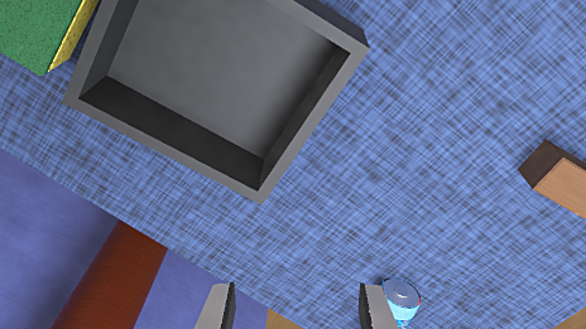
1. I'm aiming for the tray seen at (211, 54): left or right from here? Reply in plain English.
Measured against the claw, the tray seen at (211, 54) lies left.
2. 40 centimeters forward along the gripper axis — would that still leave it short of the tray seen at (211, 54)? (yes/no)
No
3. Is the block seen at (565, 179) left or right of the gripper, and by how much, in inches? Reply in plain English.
Lining my fingers up with the block seen at (565, 179) takes a sideways move of 6.8 inches to the right.
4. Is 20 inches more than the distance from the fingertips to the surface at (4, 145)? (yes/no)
Yes
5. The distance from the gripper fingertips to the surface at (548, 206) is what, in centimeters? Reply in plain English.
The surface at (548, 206) lies roughly 27.5 centimeters from the fingertips.
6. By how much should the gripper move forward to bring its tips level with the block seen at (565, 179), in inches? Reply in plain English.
The axial distance from the jaws to the block seen at (565, 179) is 6.0 inches.
